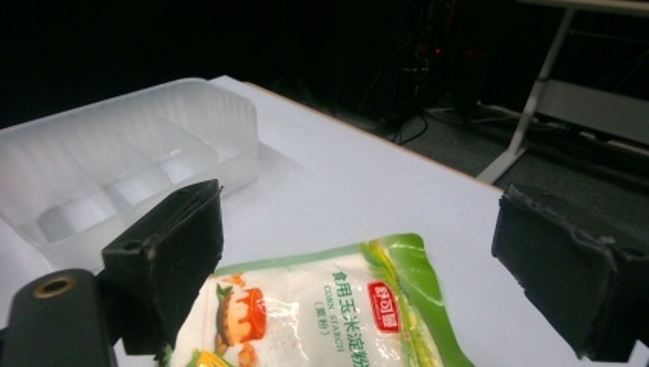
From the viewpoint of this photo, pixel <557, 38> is 4 feet away.
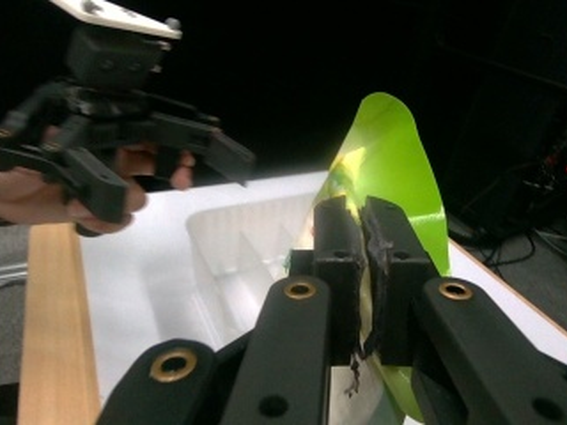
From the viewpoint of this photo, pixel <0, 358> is 4 feet away.
